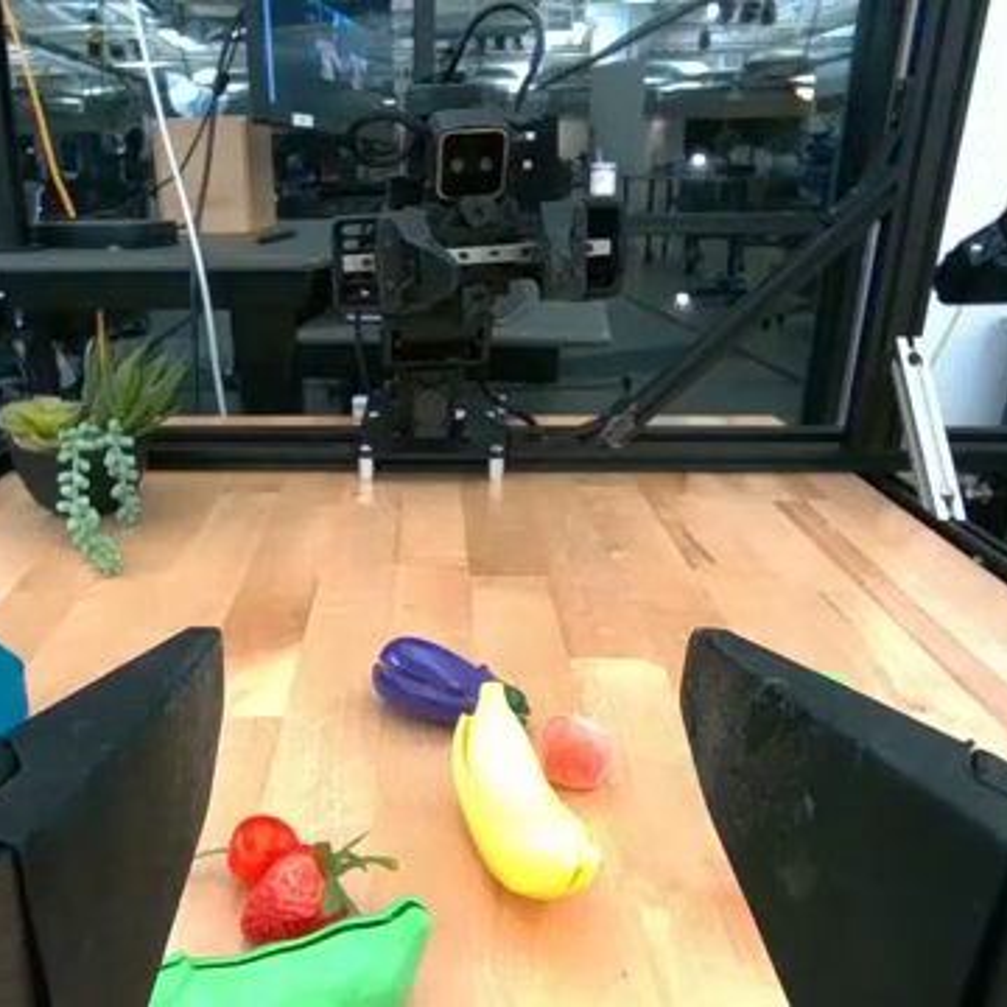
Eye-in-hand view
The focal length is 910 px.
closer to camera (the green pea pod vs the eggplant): the green pea pod
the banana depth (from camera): 295 mm
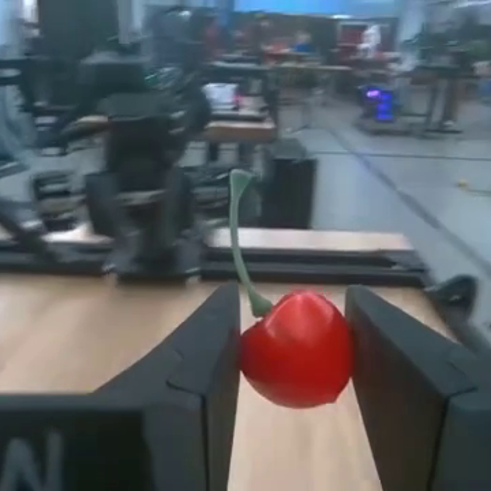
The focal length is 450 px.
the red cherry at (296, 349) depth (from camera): 94 mm
